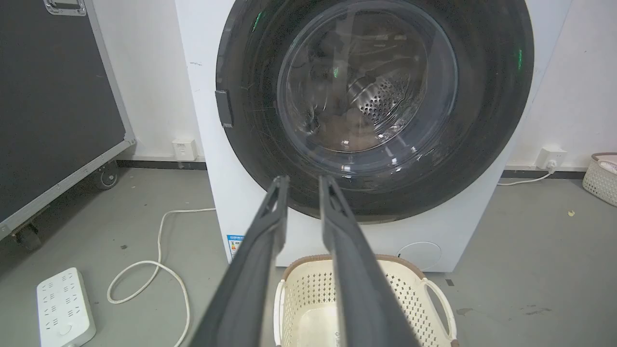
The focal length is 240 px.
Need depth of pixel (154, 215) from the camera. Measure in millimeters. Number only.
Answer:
867
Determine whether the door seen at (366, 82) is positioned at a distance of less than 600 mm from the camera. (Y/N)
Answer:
Y
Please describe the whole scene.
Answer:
A white front-loading washing machine with a large dark round door stands against a white wall on a grey floor. A pale perforated basket sits in front of it, partly hidden by the gripper's two fingers. To the left are a white power strip, a loose white cord and a dark panel on wheels, and part of another basket shows at the right edge.
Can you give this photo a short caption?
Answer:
Gripper facing a front-loading washing machine
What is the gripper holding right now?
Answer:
Nothing, it appears empty.
